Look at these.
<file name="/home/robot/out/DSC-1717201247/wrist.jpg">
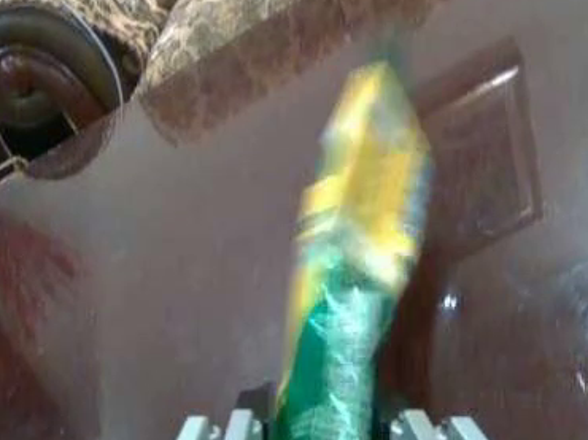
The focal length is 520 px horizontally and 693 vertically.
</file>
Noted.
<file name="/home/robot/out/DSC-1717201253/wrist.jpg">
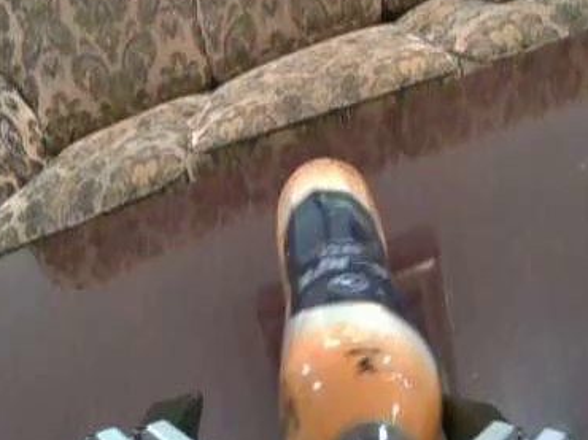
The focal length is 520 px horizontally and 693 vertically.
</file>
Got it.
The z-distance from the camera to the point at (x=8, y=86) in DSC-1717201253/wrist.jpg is 61.5 in.
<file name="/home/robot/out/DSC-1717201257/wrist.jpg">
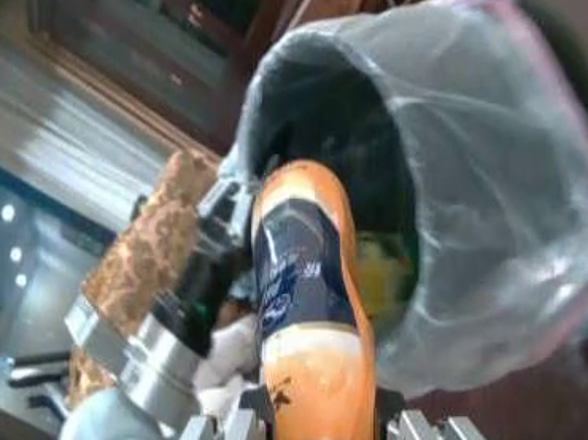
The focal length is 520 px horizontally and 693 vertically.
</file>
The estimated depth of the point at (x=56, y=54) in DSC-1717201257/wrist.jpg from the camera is 134.4 in.
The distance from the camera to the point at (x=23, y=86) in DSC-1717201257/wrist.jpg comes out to 132.4 in.
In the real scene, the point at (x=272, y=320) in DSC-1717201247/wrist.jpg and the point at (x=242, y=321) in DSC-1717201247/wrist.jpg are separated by 0.9 in, point to point.
